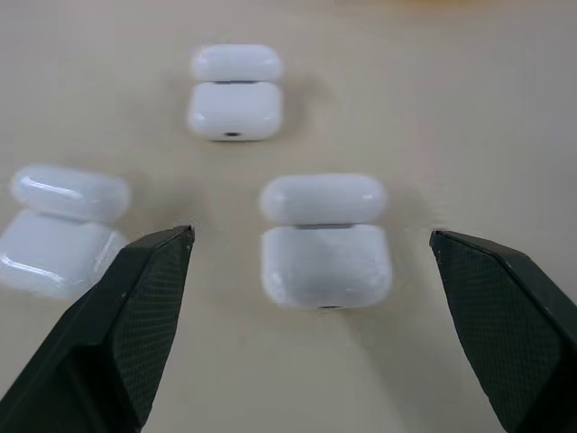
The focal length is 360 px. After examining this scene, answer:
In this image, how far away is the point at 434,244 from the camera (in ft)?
0.335

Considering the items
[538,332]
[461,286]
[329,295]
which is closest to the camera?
[538,332]

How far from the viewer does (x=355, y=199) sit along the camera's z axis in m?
0.130

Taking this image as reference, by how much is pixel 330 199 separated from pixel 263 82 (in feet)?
0.304

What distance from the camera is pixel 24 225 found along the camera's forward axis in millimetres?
141

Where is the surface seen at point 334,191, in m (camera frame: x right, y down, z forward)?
(0.018, -0.009, 0.130)

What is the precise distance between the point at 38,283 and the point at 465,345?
147 millimetres

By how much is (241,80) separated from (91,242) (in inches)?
4.37

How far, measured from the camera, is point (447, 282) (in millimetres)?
94

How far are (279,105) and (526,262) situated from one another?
0.141 meters

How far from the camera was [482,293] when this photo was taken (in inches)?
2.98

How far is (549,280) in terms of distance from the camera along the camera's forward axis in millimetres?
66

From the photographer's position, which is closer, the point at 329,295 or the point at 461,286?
the point at 461,286

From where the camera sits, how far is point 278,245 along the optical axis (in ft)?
0.413

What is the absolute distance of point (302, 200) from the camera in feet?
0.425

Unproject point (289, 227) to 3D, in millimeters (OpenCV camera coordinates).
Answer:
(1, 4, 131)

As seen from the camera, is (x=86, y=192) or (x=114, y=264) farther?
(x=86, y=192)

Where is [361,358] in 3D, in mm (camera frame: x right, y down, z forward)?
(26, 49, 119)

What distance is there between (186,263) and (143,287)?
29mm

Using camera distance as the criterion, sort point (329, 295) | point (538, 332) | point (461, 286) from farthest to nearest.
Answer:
1. point (329, 295)
2. point (461, 286)
3. point (538, 332)

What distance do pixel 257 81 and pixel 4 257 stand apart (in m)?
0.141

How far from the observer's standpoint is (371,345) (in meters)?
0.121

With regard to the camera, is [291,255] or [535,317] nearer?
[535,317]
